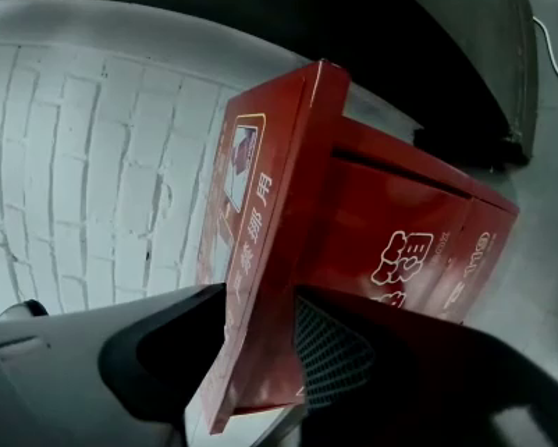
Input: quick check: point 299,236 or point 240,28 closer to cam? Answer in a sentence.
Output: The nearer one is point 299,236.
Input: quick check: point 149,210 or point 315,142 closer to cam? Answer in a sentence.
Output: The nearer one is point 315,142.
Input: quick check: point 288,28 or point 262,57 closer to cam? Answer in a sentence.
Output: The nearer one is point 288,28.
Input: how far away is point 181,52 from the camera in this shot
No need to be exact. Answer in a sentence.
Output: That's 9 inches.
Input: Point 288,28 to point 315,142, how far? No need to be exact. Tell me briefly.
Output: approx 10 inches
